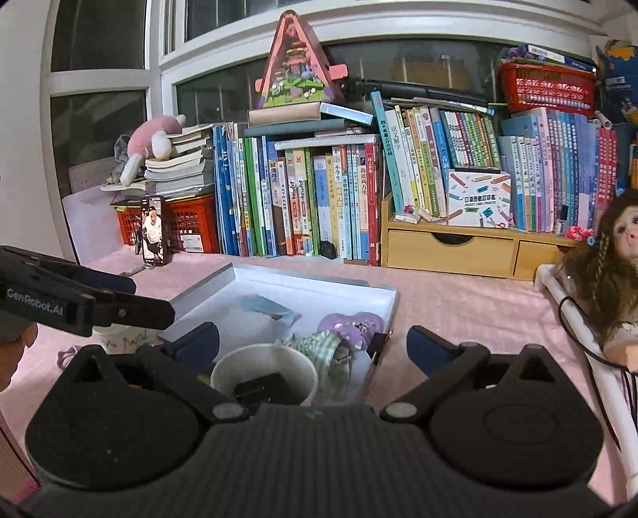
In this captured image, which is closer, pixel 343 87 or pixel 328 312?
pixel 328 312

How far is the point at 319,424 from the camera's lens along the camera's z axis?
52 mm

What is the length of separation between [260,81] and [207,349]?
0.683 metres

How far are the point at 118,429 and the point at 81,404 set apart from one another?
14 millimetres

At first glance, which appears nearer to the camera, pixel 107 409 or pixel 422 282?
pixel 107 409

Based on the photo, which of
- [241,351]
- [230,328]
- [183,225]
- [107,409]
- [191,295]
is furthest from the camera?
[183,225]

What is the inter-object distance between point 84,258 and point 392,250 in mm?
805

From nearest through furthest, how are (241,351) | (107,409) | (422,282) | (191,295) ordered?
(107,409)
(241,351)
(191,295)
(422,282)

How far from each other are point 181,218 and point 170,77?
0.556m

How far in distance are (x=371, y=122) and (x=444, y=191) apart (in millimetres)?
190

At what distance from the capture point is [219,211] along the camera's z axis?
0.638 m

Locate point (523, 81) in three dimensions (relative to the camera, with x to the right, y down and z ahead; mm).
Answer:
(385, -322, 379)

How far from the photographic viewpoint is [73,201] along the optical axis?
606 millimetres

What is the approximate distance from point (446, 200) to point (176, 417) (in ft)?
1.758

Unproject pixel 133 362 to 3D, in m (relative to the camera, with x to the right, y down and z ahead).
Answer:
(-0.055, 0.032, 0.073)

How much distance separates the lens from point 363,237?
590 millimetres

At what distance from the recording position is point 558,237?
403 mm

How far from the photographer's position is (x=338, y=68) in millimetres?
553

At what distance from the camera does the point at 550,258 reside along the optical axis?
0.414m

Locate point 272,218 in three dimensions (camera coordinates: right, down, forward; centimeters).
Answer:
(-9.3, -7.9, 63.2)

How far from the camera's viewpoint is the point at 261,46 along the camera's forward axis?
658mm

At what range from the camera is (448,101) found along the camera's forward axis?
1.492 feet
